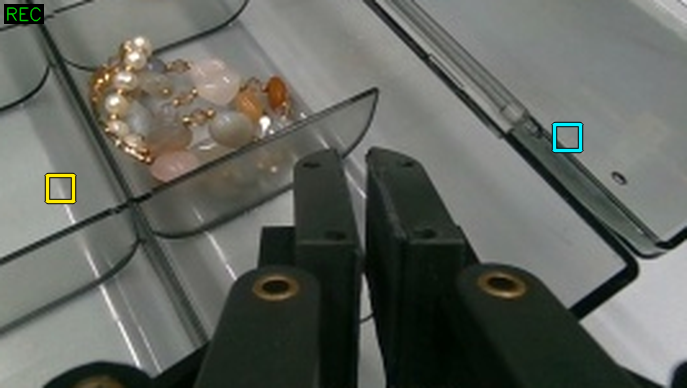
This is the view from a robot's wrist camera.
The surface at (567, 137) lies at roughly 16.0cm from the camera.
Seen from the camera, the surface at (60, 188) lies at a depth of 13.2cm.
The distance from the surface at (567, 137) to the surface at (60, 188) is 13.5cm.
